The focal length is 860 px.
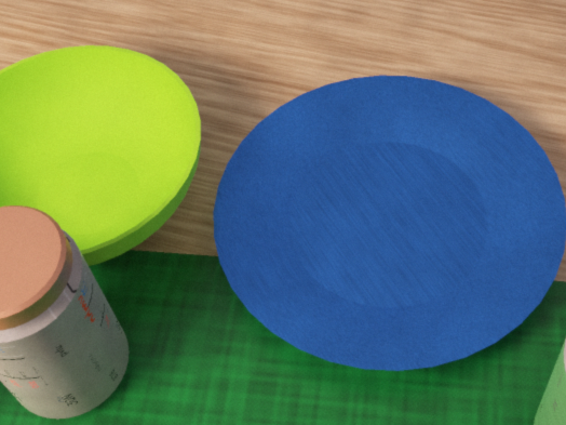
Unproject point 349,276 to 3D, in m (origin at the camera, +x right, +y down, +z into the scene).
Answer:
(0.042, 0.040, 0.547)

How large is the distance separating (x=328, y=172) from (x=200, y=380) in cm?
16.6

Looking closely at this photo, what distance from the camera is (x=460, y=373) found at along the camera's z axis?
1.668 feet

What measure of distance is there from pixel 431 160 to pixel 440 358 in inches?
6.09

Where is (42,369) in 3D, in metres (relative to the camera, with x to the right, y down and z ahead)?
(-0.123, 0.080, 0.458)

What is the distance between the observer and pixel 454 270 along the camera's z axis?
1.779ft

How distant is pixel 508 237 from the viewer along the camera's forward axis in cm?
54.6

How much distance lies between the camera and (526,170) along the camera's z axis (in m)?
0.56

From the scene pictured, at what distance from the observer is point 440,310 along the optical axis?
0.52 meters

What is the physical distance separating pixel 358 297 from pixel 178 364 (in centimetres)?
11.6

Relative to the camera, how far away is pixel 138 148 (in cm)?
61.8

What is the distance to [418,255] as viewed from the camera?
21.68 inches

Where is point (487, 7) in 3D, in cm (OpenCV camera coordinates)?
(16.4, -16.4, 67.6)

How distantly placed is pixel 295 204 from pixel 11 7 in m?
0.32

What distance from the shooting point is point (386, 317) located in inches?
20.70

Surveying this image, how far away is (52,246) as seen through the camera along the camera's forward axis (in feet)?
1.42
